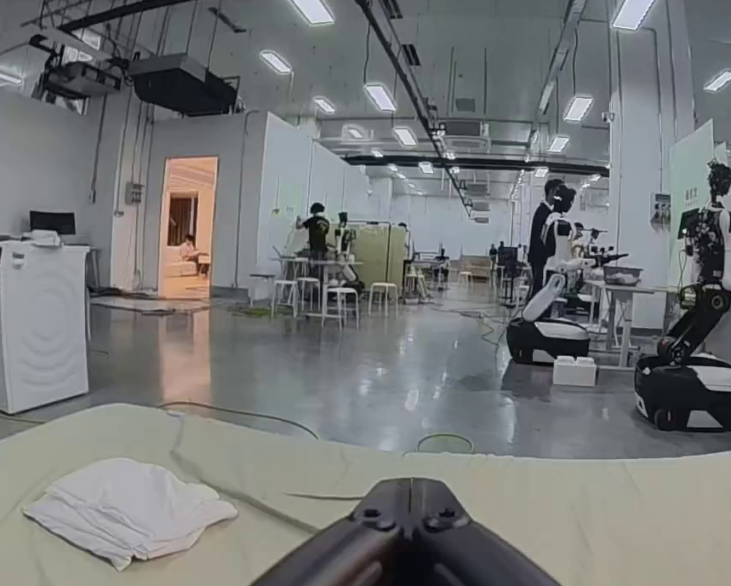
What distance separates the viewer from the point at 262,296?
21.608 ft

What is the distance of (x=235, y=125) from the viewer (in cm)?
674.7

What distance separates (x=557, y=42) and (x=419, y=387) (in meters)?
5.568

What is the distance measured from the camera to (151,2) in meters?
4.509

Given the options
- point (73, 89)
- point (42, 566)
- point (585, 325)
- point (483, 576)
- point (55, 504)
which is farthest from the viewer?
point (73, 89)

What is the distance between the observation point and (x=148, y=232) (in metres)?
6.885

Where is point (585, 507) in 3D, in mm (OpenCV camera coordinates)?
(353, 356, 684)

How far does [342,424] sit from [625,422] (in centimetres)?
154.7

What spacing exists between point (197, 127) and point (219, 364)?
15.514 ft

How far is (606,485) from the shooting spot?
0.760 metres

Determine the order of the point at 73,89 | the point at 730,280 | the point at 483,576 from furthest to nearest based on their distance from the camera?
the point at 73,89 > the point at 730,280 > the point at 483,576

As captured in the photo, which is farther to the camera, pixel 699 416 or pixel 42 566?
pixel 699 416

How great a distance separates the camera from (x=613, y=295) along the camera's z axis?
12.911 feet

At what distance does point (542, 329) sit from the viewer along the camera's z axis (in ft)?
12.123

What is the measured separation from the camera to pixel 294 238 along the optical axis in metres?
7.077

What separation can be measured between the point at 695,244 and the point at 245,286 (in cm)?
584.9

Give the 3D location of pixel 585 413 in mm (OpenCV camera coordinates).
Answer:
(1271, 714, 2556)

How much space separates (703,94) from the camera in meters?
5.086

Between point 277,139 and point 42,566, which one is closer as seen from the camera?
point 42,566

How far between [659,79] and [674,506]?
6060 millimetres

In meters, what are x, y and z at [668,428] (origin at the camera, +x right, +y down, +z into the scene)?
(1.602, 0.746, 2.172)

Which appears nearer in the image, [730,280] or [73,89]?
[730,280]

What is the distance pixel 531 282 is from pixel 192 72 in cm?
502.4
